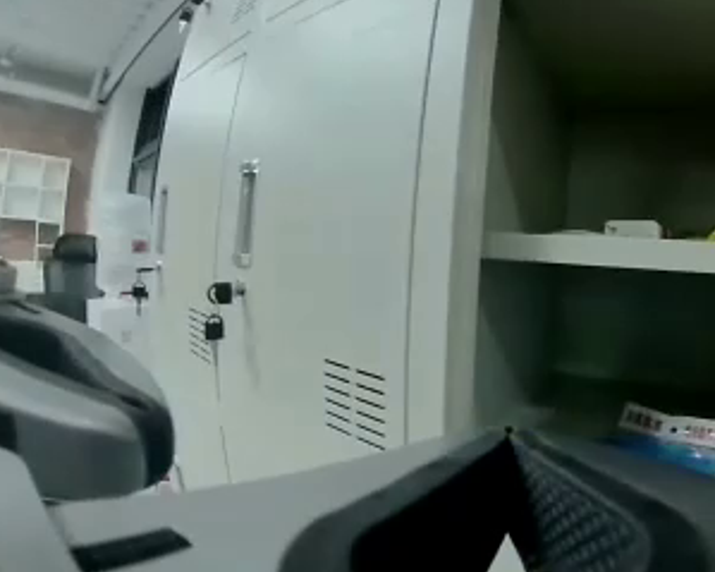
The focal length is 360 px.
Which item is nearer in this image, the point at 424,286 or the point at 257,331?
the point at 424,286

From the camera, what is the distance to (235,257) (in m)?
0.411

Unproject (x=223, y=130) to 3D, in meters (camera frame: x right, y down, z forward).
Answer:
(-0.175, -0.185, 0.452)

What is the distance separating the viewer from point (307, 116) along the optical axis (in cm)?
32.4

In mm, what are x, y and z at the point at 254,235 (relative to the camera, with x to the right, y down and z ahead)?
(-105, -49, 385)

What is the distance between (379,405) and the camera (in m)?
0.271

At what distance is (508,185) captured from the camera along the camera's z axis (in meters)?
0.319

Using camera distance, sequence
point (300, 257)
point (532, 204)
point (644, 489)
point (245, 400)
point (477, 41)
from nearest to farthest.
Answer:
point (644, 489) → point (477, 41) → point (300, 257) → point (532, 204) → point (245, 400)

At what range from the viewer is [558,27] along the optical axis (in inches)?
10.22

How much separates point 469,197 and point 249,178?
0.846ft

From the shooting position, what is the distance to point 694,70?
24.5cm

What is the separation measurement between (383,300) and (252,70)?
1.095ft

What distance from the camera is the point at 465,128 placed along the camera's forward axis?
0.696 feet

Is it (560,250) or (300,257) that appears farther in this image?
(300,257)

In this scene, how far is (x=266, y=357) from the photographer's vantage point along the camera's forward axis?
1.239 feet

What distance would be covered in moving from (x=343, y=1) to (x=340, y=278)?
0.847ft

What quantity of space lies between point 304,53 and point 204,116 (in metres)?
0.234

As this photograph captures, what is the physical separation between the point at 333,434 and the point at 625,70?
1.655 feet

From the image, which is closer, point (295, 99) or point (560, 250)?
point (560, 250)

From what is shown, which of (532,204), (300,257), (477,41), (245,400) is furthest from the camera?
(245,400)

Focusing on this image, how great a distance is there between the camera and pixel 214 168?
1.524 feet

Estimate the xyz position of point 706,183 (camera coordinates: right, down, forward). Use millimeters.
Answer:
(501, -153, 350)

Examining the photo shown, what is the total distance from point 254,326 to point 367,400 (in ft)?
0.531
